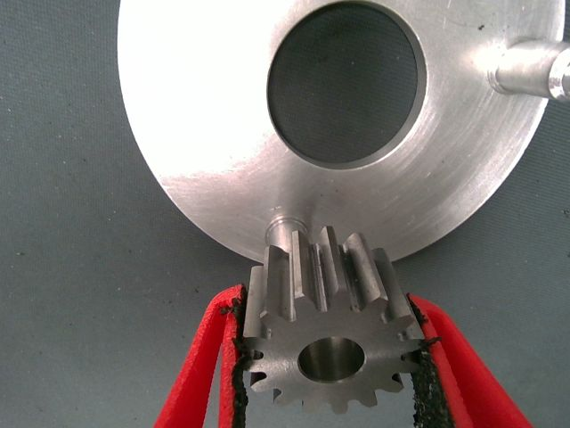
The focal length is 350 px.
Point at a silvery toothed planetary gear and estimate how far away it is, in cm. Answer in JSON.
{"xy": [333, 332], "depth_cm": 7.5}
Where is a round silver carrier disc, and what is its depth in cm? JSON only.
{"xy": [194, 58], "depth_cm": 9.8}
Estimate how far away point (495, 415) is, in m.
0.062
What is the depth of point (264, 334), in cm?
7.6
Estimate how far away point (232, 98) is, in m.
0.104
